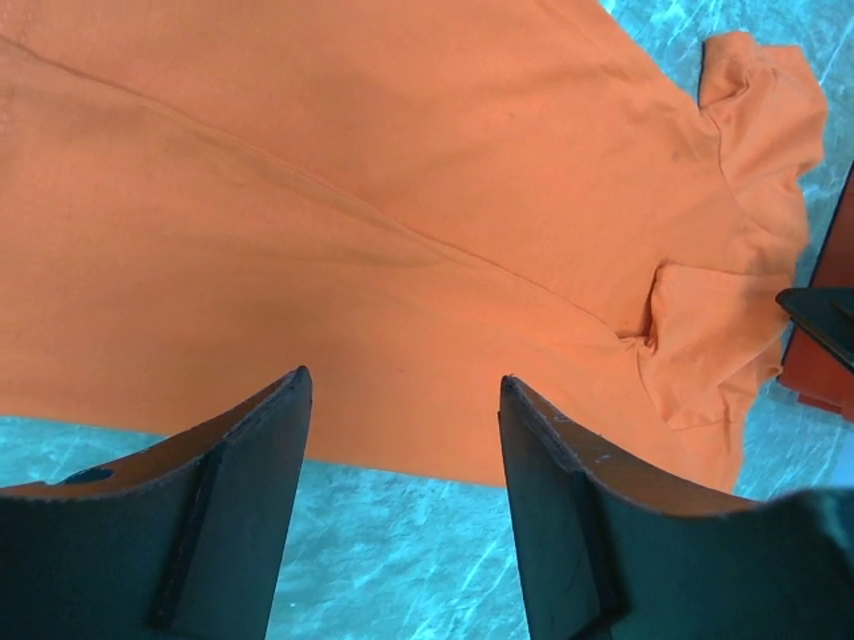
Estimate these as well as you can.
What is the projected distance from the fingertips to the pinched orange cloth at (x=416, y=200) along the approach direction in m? 0.146 meters
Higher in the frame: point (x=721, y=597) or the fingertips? the fingertips
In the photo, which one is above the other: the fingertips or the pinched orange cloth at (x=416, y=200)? the pinched orange cloth at (x=416, y=200)
